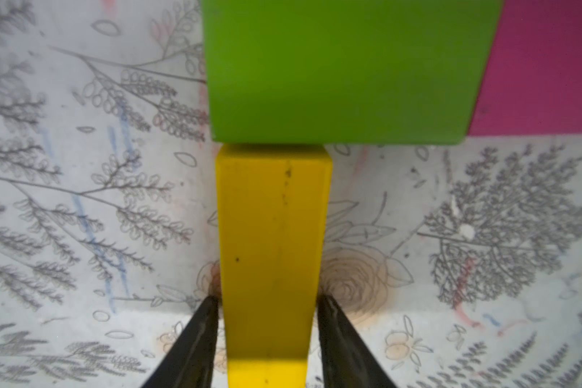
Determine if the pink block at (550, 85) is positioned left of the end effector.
no
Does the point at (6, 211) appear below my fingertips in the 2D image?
No.
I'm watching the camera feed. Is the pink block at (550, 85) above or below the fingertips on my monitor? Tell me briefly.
The pink block at (550, 85) appears above the fingertips in the picture.
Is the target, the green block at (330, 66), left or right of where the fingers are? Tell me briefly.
In this image, the green block at (330, 66) sits on the gripper's right.
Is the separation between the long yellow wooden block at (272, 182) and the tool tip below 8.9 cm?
yes
